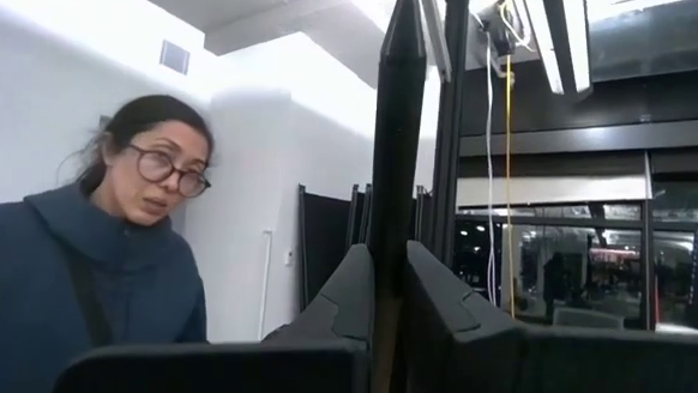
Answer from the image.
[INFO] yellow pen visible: Nope.
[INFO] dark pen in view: Yep.
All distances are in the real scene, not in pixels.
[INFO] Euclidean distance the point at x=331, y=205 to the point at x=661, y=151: 2.74 metres.
